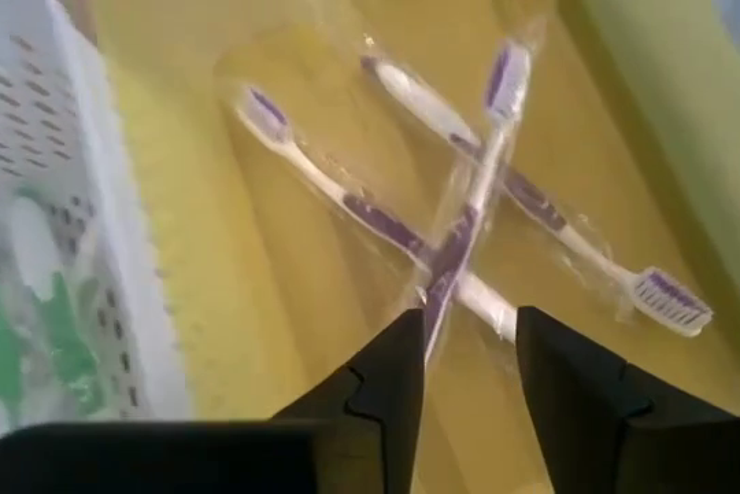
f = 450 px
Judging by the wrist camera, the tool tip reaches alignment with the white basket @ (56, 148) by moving up.
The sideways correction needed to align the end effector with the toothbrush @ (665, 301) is 0.079 m right.
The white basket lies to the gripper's left.
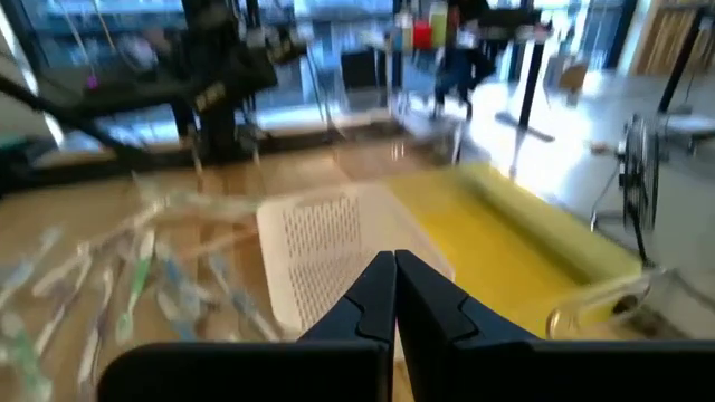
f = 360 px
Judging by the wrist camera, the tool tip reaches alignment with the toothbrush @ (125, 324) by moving down.
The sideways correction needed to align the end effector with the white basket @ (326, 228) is 0.059 m left.
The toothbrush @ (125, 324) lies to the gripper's left.
